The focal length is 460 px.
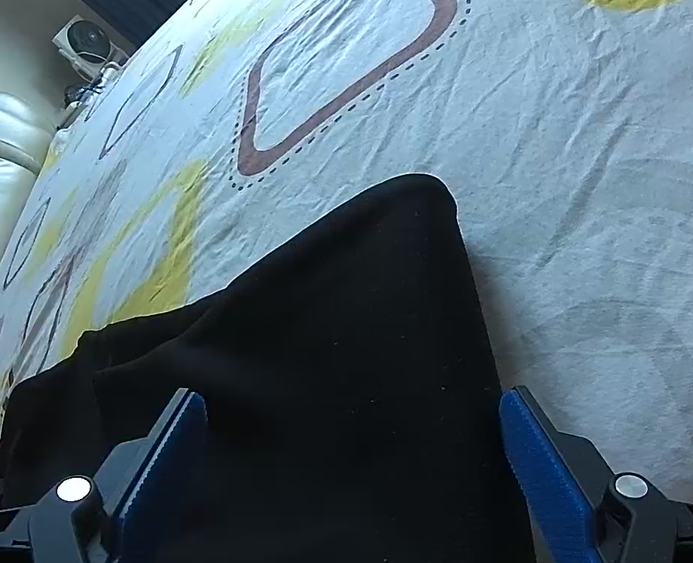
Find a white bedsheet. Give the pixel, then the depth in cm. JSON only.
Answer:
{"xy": [649, 161], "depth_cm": 13.7}

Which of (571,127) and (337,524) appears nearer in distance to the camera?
(337,524)

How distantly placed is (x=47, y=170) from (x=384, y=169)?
5.253 feet

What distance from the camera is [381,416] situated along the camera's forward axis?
0.455ft

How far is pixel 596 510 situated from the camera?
0.067 m

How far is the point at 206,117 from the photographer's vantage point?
457 mm

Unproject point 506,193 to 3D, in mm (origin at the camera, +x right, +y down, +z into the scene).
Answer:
(64, -35, 174)

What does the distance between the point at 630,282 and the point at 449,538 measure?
9.5 centimetres

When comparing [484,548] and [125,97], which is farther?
[125,97]

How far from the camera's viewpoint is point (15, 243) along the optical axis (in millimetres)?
1118

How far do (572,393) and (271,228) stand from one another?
0.657 feet

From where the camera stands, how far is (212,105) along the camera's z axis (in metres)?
0.463

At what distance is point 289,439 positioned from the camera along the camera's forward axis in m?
0.157

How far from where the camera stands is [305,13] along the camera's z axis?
1.412 feet

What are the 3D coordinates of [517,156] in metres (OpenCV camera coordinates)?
(0.071, -0.052, 0.178)

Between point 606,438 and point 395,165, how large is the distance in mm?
162

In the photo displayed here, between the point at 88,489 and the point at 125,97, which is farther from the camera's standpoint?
the point at 125,97

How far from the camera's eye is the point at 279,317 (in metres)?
0.179
